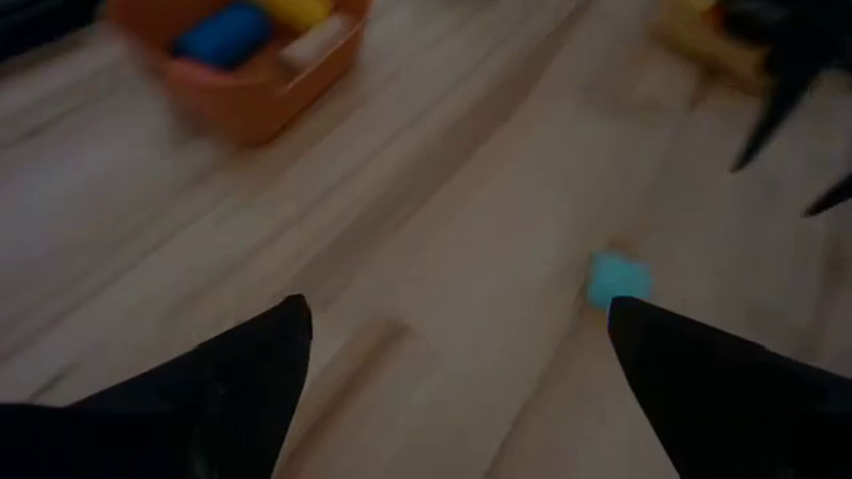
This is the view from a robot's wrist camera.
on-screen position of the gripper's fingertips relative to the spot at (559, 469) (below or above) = above
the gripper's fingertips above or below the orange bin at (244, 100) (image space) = below
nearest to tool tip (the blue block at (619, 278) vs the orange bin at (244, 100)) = blue block
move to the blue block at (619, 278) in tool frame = right by 10.0 cm; down by 4.9 cm; forward by 13.1 cm
